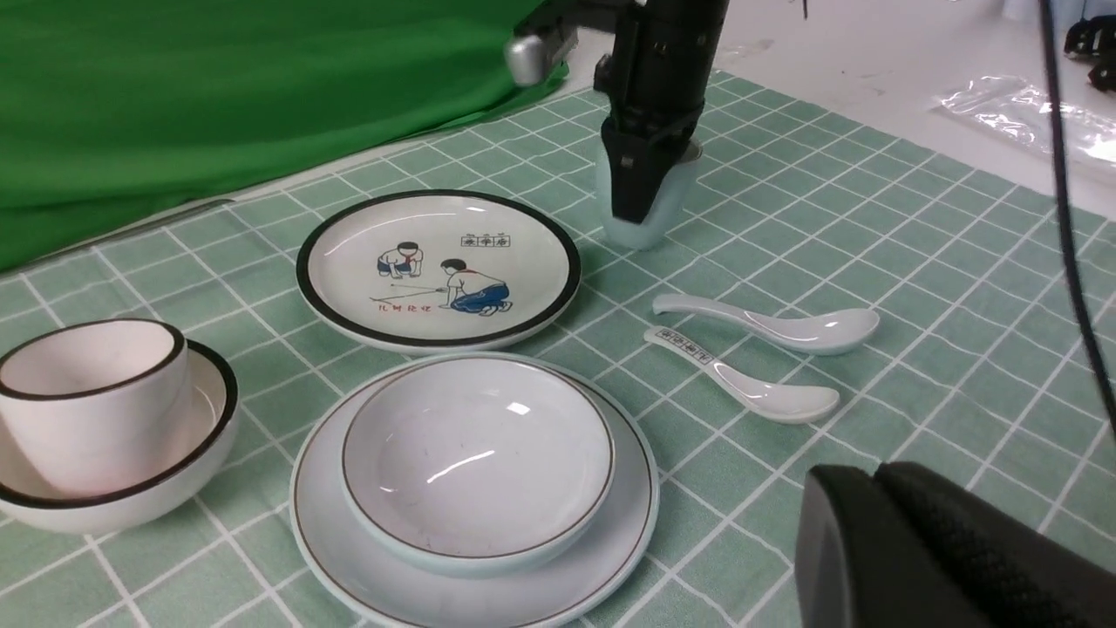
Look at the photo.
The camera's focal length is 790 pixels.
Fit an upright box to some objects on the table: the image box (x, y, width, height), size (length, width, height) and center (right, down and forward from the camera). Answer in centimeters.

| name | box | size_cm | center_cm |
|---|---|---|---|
| white spoon | [643, 326, 197, 98] | [12.4, 3.1, 2.7] | [10.4, 3.6, 47.5] |

